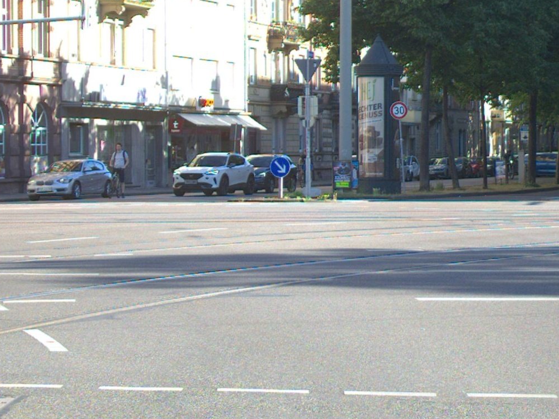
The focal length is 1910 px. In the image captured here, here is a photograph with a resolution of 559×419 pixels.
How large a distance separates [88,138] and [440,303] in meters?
61.9

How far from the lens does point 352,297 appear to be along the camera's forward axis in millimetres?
17135

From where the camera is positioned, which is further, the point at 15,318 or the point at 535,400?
the point at 15,318

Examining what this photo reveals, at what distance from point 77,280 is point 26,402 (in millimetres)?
8455

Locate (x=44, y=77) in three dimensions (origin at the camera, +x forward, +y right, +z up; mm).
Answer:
(73780, -9039, 5048)

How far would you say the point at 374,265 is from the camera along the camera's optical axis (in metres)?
21.1

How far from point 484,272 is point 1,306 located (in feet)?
19.1

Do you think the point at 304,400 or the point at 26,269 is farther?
the point at 26,269

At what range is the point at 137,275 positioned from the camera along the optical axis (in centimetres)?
1965

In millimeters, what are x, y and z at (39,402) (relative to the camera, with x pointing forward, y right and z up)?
(10405, -1297, -1035)

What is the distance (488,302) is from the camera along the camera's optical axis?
16746mm

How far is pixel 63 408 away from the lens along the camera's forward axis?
401 inches

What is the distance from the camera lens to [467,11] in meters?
71.4

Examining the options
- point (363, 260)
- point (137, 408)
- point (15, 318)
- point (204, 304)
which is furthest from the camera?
point (363, 260)

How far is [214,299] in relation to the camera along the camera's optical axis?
16888 mm

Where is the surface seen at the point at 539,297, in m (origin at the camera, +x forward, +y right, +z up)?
(17.49, 2.39, -0.80)

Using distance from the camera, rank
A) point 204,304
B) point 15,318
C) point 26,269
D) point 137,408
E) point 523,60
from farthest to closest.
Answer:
1. point 523,60
2. point 26,269
3. point 204,304
4. point 15,318
5. point 137,408

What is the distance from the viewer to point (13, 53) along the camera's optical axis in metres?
71.8

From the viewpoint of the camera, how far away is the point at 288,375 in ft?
38.0

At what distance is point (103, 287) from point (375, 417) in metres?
8.42

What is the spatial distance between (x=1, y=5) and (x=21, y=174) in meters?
6.48

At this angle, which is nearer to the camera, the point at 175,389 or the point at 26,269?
the point at 175,389

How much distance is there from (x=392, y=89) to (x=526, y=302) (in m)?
48.4
